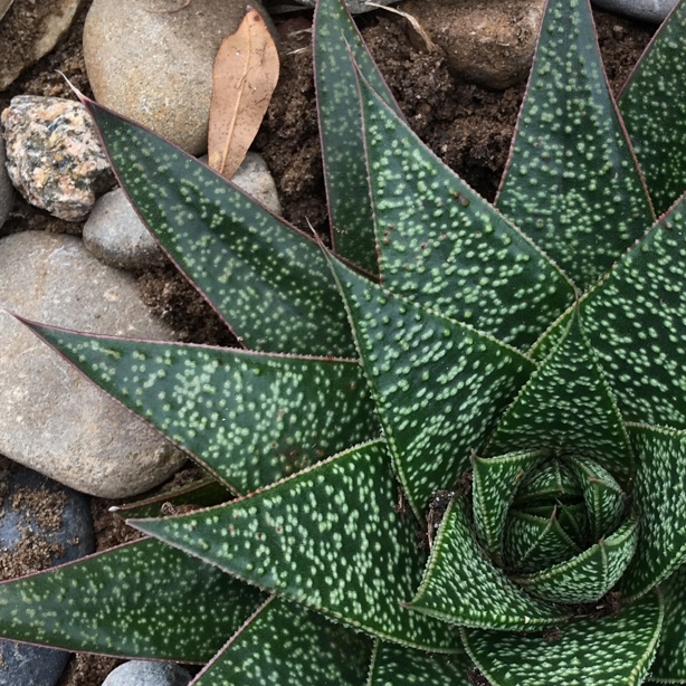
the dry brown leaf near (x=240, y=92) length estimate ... 4 cm
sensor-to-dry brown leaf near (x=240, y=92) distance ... 44 cm
